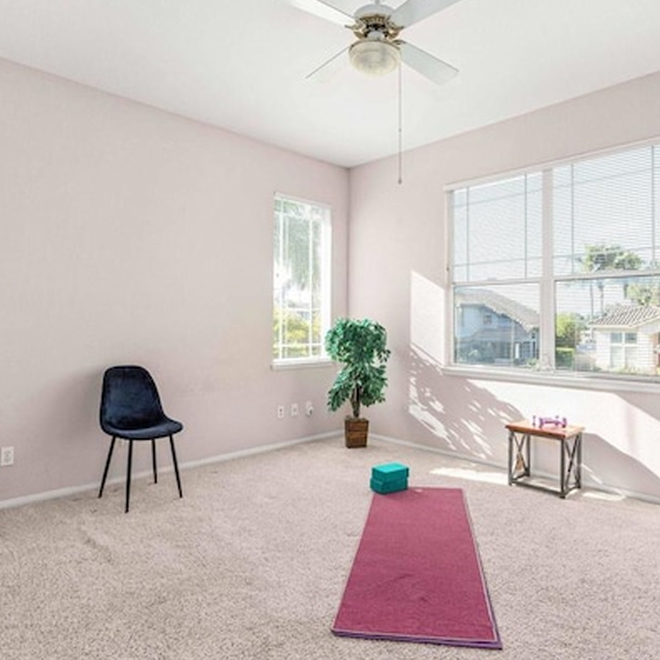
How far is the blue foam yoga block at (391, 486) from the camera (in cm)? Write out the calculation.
Edge pixels: (369, 486), (408, 486)
Actual size ≈ 29.1 cm
Size in the image = 408 - 369 = 39 px
Focal length ≈ 500 px
Distance from the camera = focal length × actual size / size in the image = 500 × 29.1 / 39 = 373.1 cm
